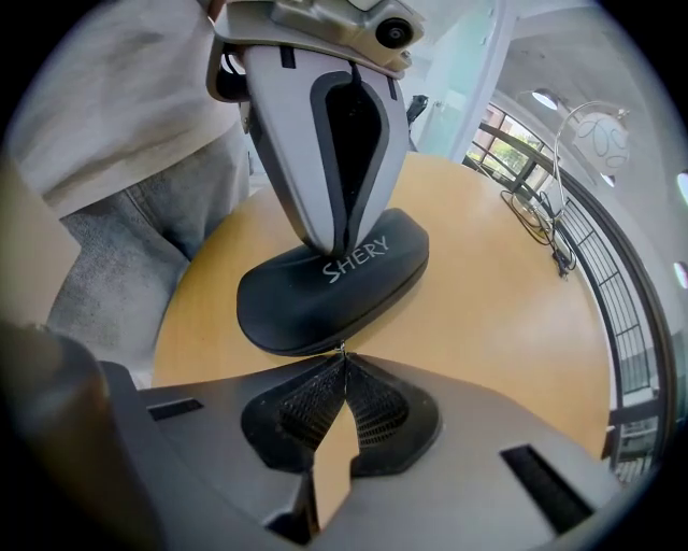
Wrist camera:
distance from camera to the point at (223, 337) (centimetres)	12
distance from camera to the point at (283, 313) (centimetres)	9
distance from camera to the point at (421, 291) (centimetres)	15
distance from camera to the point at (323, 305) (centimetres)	9
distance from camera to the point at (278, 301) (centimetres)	9
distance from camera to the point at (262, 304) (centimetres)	9
